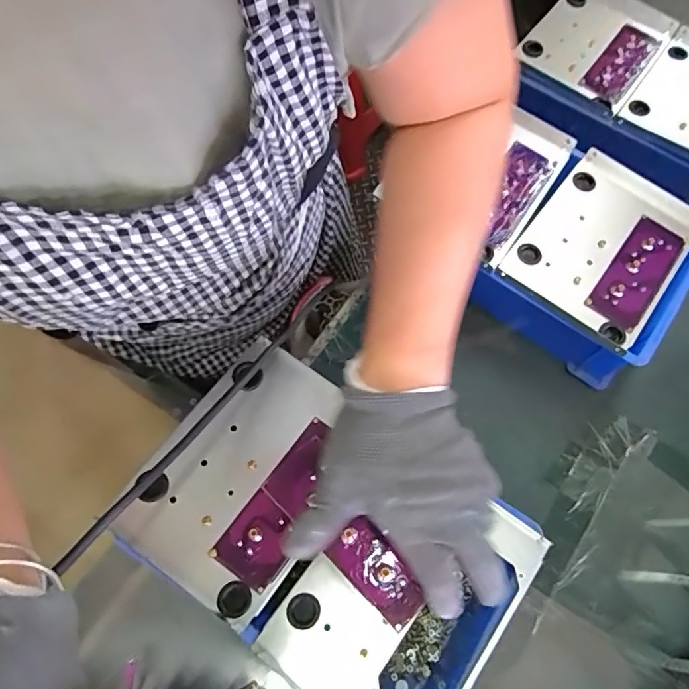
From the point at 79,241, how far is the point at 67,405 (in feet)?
1.033

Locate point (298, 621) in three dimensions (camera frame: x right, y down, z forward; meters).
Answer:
(-0.035, 0.211, 0.371)

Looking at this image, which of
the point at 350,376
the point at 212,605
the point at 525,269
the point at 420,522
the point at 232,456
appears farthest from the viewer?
the point at 525,269

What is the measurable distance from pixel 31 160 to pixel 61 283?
70mm

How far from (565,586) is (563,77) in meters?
0.584

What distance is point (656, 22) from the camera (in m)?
0.657

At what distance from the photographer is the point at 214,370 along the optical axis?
597mm

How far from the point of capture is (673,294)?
49.9cm

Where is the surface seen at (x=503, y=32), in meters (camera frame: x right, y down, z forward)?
(0.098, -0.188, 0.314)

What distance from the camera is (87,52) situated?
18.2 centimetres

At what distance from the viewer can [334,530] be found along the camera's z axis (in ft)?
1.011

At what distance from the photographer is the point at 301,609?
0.373 metres

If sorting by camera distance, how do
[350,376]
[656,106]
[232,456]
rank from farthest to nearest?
[656,106] > [232,456] > [350,376]

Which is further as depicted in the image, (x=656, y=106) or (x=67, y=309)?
(x=656, y=106)

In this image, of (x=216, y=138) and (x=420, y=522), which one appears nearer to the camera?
(x=216, y=138)

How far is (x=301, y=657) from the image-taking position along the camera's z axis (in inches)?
14.23

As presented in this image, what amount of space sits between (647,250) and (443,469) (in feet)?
1.237

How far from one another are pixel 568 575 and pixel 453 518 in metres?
0.258

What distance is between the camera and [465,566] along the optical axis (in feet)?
0.947

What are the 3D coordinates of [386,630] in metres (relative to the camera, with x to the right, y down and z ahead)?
(0.032, 0.219, 0.367)

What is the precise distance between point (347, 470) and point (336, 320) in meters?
0.302

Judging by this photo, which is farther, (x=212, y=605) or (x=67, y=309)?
(x=212, y=605)

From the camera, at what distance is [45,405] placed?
19.70 inches
